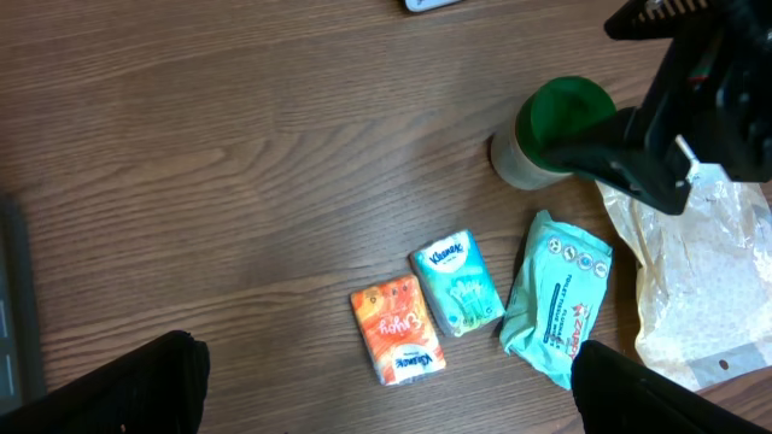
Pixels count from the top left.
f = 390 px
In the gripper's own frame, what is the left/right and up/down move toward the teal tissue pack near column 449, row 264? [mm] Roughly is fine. Right 47 millimeters / down 93 millimeters
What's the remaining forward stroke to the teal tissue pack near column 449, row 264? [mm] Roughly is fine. Approx. 185 millimeters
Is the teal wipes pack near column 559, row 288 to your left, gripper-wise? No
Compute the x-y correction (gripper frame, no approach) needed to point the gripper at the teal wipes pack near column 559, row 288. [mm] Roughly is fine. Right 138 millimeters / down 117 millimeters
